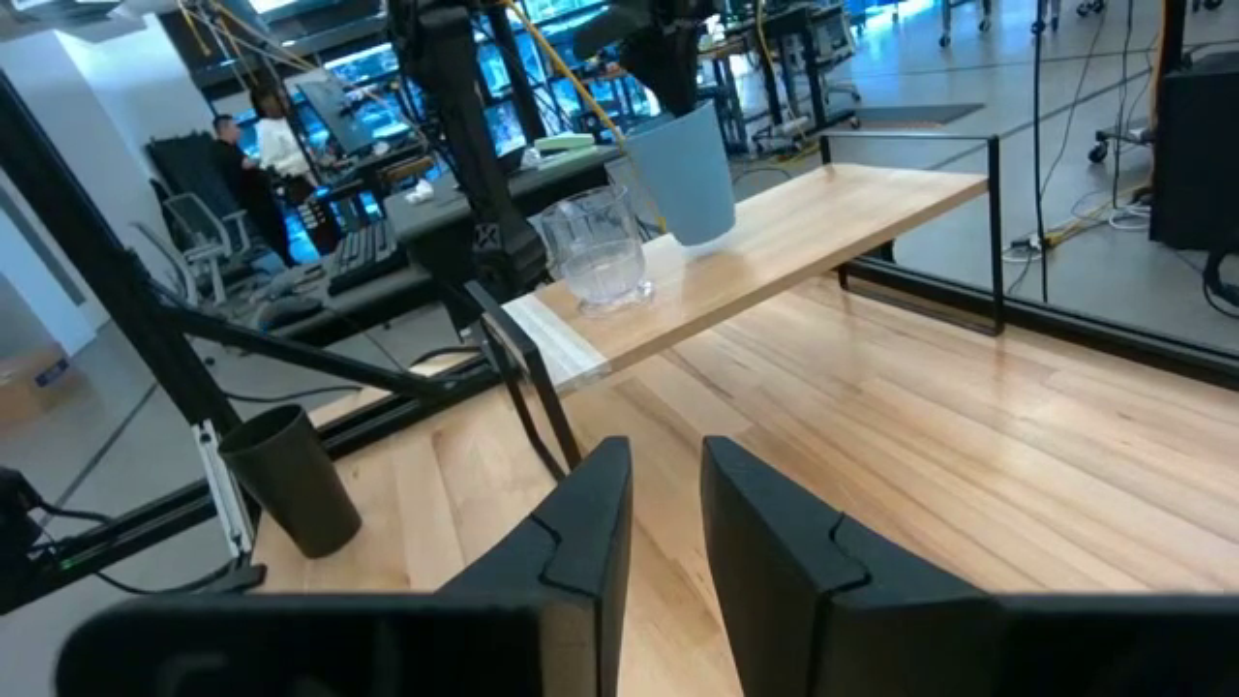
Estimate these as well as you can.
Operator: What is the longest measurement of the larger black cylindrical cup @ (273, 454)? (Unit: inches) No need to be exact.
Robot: It's about 6 inches long.
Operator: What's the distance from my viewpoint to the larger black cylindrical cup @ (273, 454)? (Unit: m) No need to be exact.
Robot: Around 0.53 meters.
